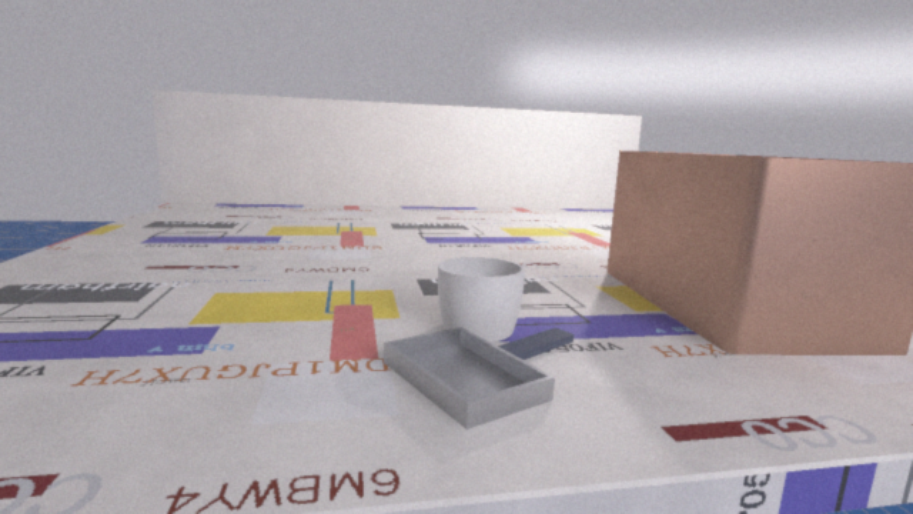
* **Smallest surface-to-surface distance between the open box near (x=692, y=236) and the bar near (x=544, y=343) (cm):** 11cm
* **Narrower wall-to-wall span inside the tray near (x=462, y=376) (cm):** 6cm
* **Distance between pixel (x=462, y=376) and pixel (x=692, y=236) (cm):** 24cm
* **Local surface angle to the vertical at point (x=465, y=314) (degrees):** 8°
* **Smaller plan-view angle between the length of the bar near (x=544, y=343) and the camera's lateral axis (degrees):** 42°
